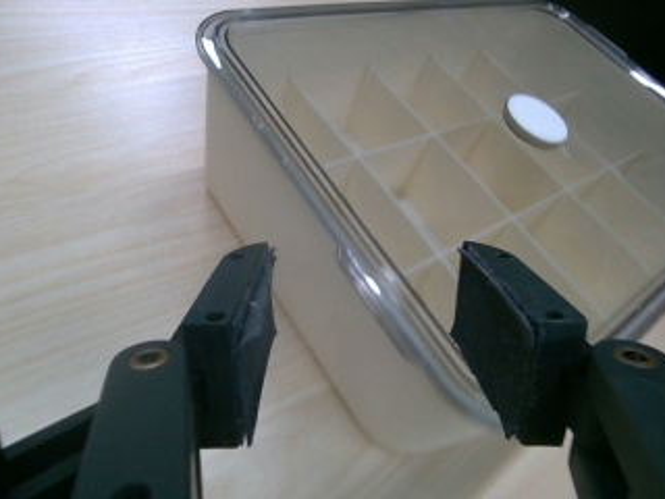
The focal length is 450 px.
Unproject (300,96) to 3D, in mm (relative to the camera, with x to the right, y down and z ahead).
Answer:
(-17, -82, 240)

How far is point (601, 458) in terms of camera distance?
65mm

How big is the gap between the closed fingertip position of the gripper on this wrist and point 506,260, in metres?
0.035

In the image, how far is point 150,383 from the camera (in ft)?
0.202

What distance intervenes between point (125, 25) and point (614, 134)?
1.140 ft

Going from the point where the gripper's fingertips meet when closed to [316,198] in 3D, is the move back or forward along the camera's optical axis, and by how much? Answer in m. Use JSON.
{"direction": "forward", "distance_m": 0.039}

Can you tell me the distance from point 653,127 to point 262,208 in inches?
11.04

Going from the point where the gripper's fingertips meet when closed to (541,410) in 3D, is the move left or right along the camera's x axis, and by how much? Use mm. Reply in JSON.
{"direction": "right", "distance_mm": 28}

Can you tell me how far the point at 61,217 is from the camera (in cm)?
21.0

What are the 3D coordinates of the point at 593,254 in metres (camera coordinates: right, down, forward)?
(0.144, 0.003, 0.252)

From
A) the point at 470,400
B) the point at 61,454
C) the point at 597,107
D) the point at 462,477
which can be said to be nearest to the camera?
the point at 61,454

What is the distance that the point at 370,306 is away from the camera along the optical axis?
0.148 meters

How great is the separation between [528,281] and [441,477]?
0.479 feet

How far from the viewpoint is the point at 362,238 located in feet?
0.488

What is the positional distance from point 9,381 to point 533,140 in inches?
9.97

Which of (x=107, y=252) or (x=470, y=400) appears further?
(x=107, y=252)

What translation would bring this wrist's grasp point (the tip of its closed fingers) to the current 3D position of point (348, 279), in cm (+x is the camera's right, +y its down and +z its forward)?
(-0.2, 0.3, 3.9)

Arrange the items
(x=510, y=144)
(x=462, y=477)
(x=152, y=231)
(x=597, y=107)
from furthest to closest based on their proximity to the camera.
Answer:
(x=597, y=107) → (x=510, y=144) → (x=152, y=231) → (x=462, y=477)

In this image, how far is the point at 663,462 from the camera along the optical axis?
0.050 meters

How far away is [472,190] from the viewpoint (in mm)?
244

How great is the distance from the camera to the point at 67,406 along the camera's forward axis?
16.7cm

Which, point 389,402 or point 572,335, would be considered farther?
point 389,402

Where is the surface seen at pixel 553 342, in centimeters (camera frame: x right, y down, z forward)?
(3.5, 1.5, 7.1)

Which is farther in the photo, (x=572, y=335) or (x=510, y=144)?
(x=510, y=144)

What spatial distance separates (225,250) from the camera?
0.227m

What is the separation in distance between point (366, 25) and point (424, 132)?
0.067 meters

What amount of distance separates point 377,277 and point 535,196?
6.89 inches
